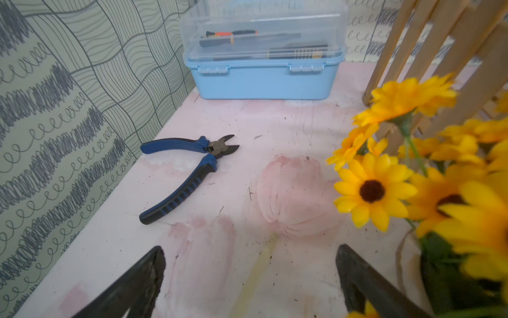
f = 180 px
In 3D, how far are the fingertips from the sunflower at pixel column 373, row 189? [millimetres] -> Around 72 millimetres, I'd say.
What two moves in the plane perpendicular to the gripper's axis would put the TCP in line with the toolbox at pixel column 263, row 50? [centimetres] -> You'd move 2.1 centimetres right and 9.9 centimetres up.
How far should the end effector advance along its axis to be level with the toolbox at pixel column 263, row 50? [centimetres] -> Around 26.3 centimetres forward.
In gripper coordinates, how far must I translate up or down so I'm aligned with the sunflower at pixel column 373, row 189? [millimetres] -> It's 31 millimetres up in the gripper's frame.
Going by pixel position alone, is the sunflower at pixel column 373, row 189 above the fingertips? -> Yes.
